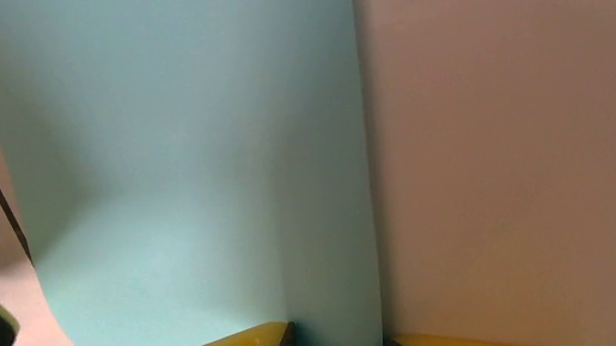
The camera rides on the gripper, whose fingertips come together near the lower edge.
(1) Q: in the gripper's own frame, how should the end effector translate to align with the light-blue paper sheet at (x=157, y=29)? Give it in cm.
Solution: left by 3.0cm / up by 5.9cm
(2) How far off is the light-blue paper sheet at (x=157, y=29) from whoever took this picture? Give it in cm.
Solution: 7.2cm
